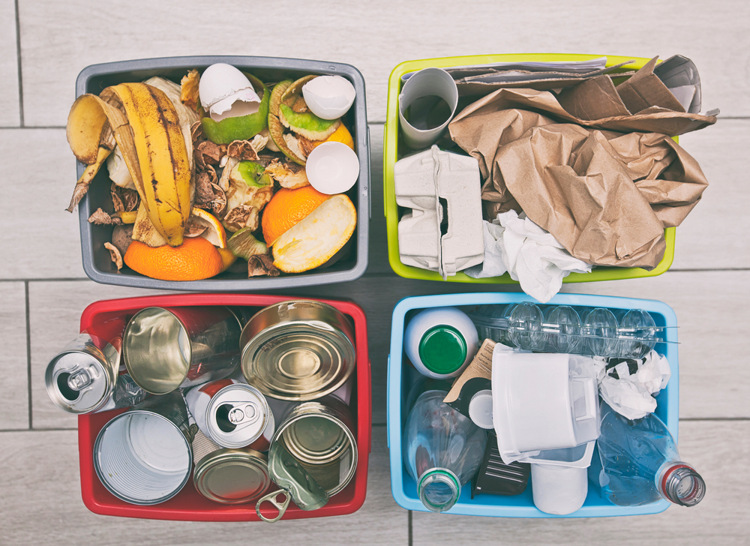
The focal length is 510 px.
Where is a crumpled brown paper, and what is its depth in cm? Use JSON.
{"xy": [586, 169], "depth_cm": 44.8}
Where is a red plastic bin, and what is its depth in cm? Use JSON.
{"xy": [188, 494], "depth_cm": 50.3}
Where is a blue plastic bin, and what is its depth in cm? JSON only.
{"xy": [523, 499], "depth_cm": 50.1}
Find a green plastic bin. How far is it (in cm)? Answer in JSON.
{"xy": [394, 157], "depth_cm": 47.7}
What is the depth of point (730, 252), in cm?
65.0
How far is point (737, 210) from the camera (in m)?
0.648
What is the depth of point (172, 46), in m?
0.638
